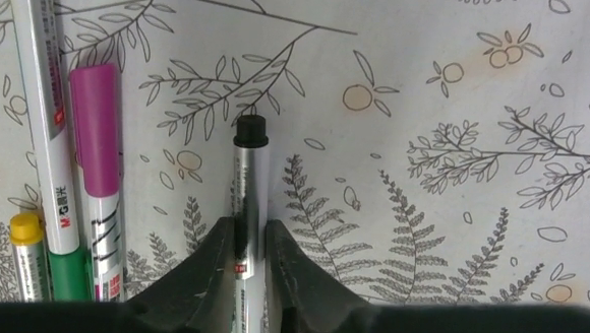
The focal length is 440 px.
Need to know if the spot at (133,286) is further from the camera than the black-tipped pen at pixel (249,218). yes
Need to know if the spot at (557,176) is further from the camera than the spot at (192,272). yes
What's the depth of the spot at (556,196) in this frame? approximately 5.9 in
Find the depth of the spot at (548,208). approximately 5.9 in
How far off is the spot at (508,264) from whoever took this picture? approximately 6.3 in
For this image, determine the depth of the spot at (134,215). approximately 5.8 in
